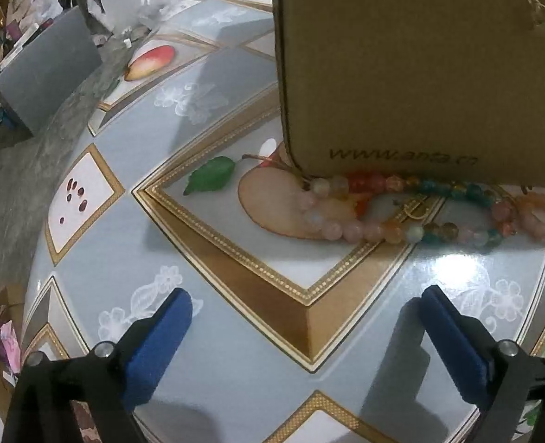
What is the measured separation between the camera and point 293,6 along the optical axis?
6.3 cm

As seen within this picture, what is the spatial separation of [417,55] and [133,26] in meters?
1.905

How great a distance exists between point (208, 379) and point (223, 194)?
0.090m

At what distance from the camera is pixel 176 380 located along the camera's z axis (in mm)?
106

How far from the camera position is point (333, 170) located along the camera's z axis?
134 mm

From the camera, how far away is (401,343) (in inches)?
4.06

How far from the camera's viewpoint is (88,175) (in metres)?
0.163

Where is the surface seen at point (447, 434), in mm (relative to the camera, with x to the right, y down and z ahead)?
(72, 96, 80)

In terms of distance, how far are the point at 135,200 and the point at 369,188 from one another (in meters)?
0.127

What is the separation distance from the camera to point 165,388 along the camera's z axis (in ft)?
0.342

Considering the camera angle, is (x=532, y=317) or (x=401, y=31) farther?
(x=532, y=317)

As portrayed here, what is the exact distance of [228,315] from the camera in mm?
118

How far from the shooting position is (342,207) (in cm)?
13.4

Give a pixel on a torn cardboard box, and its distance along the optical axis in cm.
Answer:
(444, 70), 7.2 cm

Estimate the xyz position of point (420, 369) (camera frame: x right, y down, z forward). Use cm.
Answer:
(6.0, 6.4, 9.6)

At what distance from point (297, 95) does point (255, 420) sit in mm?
128

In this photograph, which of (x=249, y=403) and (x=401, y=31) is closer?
(x=401, y=31)

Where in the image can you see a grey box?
(49, 70)

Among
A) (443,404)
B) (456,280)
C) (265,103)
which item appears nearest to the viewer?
(443,404)
